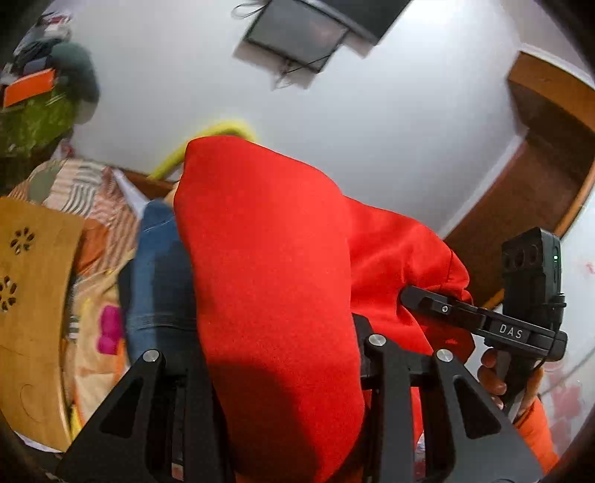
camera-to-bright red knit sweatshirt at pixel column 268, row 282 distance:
8cm
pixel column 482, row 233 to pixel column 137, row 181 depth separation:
95cm
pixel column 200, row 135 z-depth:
99cm
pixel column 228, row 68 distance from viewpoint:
78cm
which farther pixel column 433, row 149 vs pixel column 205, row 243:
pixel column 433, row 149
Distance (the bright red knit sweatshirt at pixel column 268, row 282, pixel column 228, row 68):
110cm
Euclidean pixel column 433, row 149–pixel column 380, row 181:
48cm
